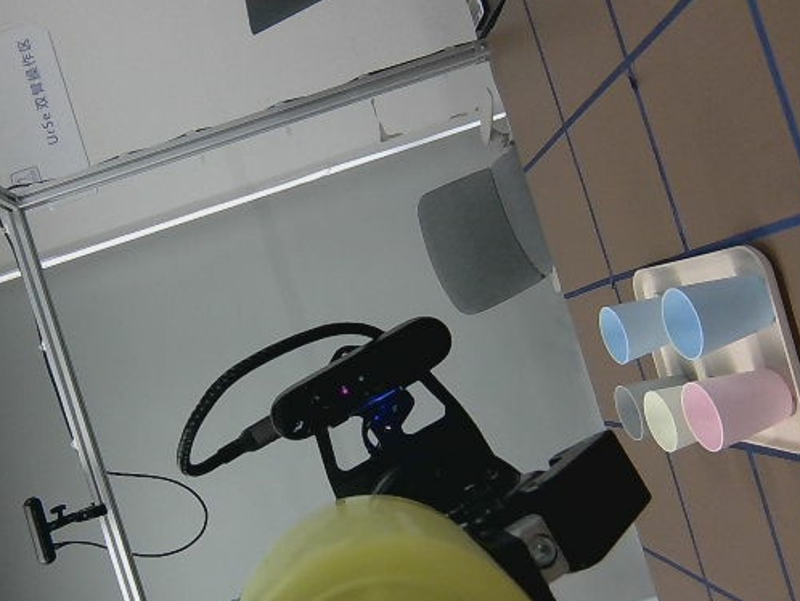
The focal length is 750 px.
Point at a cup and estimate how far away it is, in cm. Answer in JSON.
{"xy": [736, 405], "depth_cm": 74.6}
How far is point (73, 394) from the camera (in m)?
1.340
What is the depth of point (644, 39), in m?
0.820
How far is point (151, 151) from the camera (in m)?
1.390
